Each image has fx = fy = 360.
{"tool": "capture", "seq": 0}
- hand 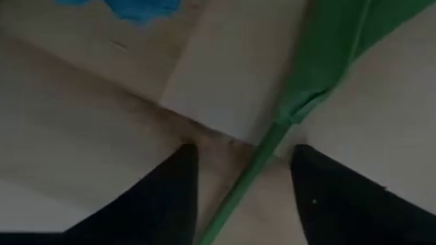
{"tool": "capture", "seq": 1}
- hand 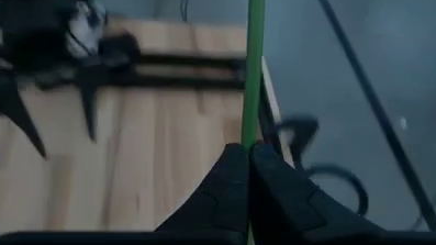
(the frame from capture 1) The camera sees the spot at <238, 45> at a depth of 27.1 inches.
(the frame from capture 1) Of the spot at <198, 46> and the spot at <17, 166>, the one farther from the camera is the spot at <198, 46>.
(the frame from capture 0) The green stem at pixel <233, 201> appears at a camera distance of 4.5 inches.
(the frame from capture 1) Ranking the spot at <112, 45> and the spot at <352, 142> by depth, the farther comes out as the spot at <352, 142>.
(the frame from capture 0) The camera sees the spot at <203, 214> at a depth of 4.7 inches.
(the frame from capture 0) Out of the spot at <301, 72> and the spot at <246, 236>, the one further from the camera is the spot at <246, 236>.
